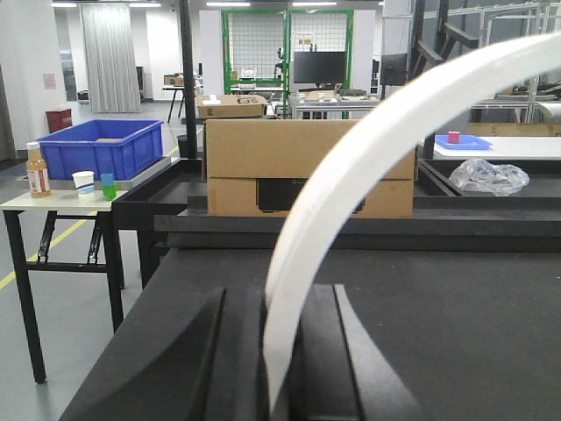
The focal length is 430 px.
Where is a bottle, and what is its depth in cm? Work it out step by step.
Location: (37, 170)
Opposite edges: (33, 142), (41, 197)
Size in the image = √((41 - 33)² + (197 - 142)²) = 56 px
Real size ≈ 17.8 cm
Distance from the camera = focal length · real size / size in the image = 430 · 17.8 / 56 = 136.7 cm
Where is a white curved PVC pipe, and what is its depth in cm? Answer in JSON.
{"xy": [368, 148], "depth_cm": 7.6}
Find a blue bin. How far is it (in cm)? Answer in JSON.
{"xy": [100, 146], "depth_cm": 145.0}
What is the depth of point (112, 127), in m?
1.77
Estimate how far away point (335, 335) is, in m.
0.09
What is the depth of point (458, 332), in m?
0.69
